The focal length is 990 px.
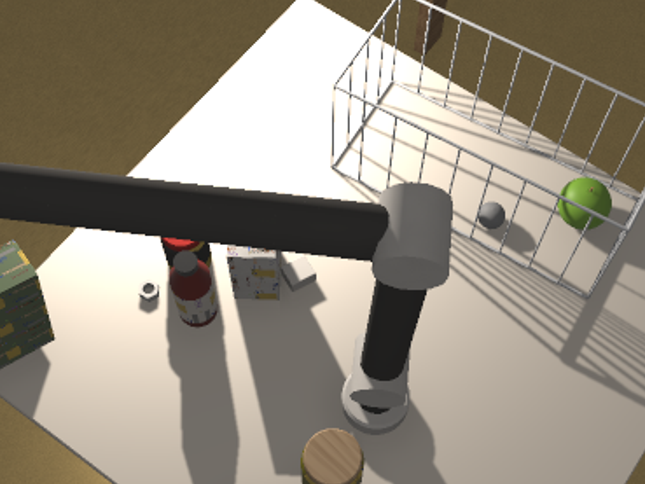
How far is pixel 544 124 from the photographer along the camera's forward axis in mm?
2625

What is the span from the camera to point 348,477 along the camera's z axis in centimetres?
111.9

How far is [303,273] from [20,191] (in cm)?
53.2

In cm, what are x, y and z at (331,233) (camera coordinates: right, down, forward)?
(0.8, -0.8, 87.4)

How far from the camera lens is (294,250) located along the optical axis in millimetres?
896

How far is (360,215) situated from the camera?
874 mm

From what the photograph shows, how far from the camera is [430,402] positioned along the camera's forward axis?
51.81 inches

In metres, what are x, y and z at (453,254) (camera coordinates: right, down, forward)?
(0.188, 0.018, 1.418)

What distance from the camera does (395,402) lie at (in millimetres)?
1190

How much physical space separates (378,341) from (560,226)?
19.43 inches

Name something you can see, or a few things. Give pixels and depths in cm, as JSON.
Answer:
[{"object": "bottle", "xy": [193, 290], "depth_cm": 126.8}, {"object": "block", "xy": [298, 273], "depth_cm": 137.6}]

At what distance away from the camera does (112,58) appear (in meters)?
2.71

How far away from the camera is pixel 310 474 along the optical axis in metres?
1.12
